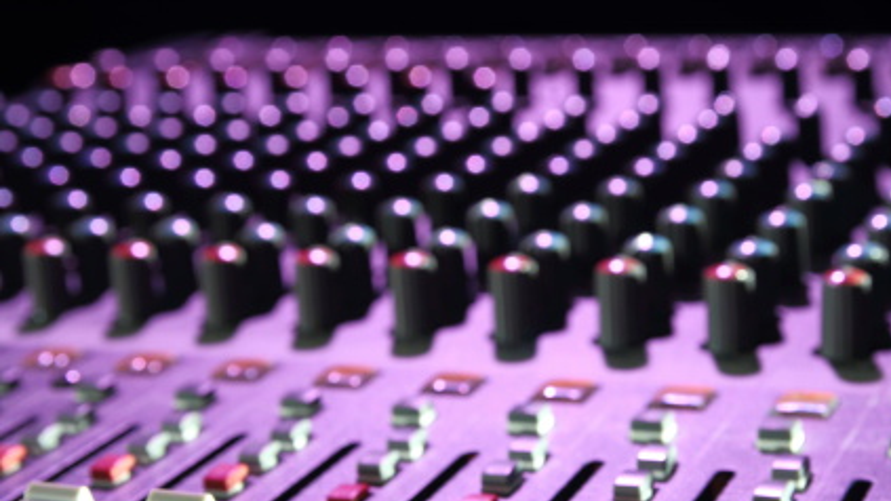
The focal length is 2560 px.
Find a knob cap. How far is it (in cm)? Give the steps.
Position in the image: (656, 278)
Edges: (647, 232), (664, 335)
Span in pixels = sqrt((664 - 647)**2 + (335 - 232)**2) = 104 px
True span ~ 1.6 cm
Distance = focal length * true span / span in pixels = 2560 * 1.6 / 104 = 39.4 cm
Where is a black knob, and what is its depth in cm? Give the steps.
Position in the image: (881, 285)
Edges: (860, 243), (889, 348)
Span in pixels = sqrt((889 - 860)**2 + (348 - 243)**2) = 109 px
True span ~ 1.6 cm
Distance = focal length * true span / span in pixels = 2560 * 1.6 / 109 = 37.6 cm
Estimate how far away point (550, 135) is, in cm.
47.8
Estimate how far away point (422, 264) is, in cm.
39.9
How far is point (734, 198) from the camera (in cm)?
42.4
